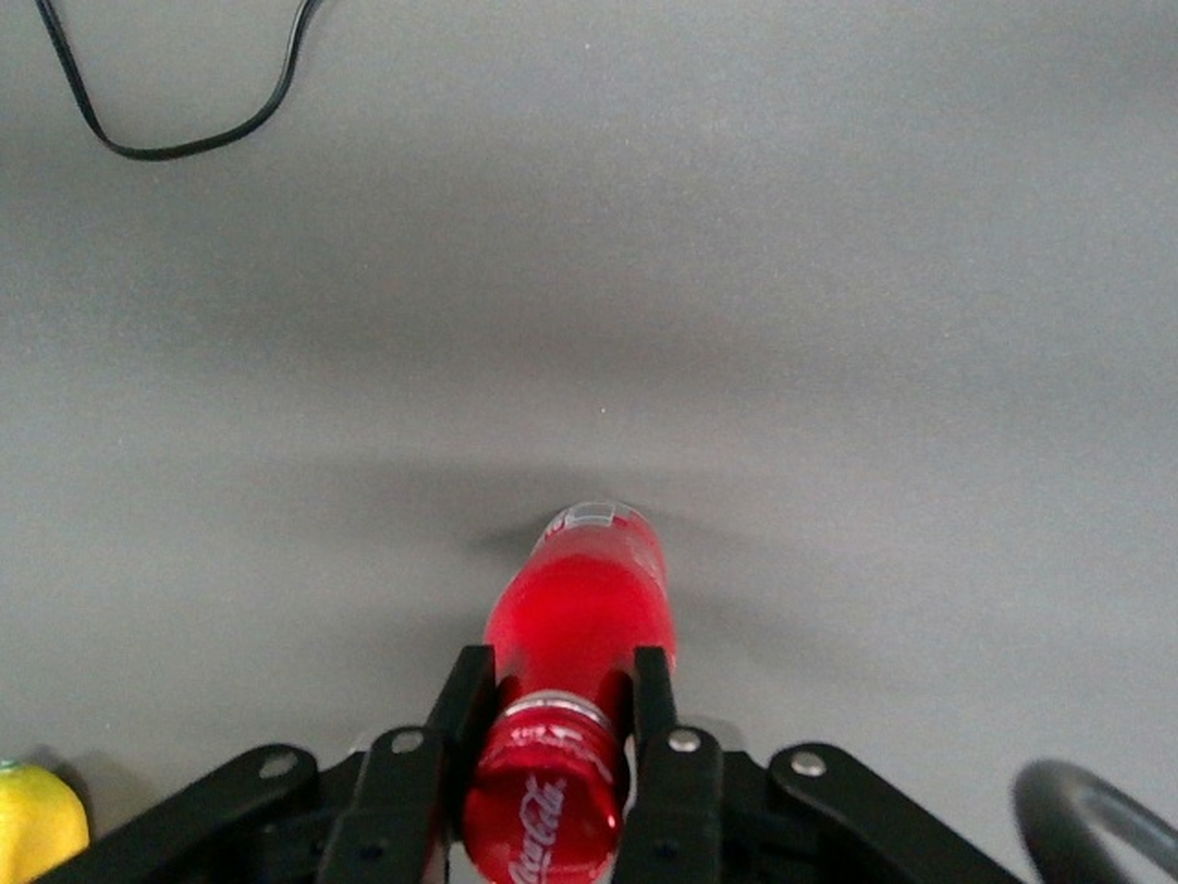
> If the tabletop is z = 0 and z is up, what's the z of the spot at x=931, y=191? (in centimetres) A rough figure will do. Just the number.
0
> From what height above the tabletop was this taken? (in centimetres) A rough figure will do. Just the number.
29
